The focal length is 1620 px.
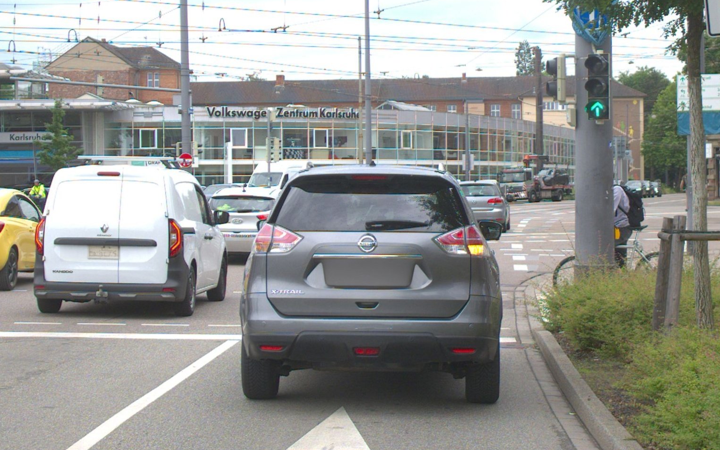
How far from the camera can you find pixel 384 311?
10408mm

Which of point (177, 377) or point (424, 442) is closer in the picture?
point (424, 442)

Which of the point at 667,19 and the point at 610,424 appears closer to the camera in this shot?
the point at 610,424

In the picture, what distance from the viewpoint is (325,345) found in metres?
10.4

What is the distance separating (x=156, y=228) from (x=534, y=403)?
7.26 metres

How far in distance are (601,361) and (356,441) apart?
4.52 m

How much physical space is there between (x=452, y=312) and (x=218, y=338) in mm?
6191

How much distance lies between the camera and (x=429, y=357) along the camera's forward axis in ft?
34.1

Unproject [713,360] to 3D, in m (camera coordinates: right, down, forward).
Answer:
(1.97, 0.75, 9.10)

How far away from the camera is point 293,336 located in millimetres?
10501

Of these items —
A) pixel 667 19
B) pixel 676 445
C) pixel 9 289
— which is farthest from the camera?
pixel 9 289

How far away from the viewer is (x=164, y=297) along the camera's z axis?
58.9ft

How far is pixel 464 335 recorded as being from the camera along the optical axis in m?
10.4

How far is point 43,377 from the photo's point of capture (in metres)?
12.7

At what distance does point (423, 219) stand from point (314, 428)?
1.81 meters

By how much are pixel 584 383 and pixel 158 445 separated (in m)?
3.67

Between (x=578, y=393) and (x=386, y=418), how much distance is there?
1.94 m

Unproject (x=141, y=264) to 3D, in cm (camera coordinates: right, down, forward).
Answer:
(-244, 44, 1799)

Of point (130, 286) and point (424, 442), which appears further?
point (130, 286)

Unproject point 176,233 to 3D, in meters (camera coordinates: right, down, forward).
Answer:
(-2.05, 0.09, 18.06)

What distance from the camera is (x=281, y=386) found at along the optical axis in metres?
11.1

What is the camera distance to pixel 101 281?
18007 mm

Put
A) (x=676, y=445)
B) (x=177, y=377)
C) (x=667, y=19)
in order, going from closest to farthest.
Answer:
(x=676, y=445), (x=667, y=19), (x=177, y=377)
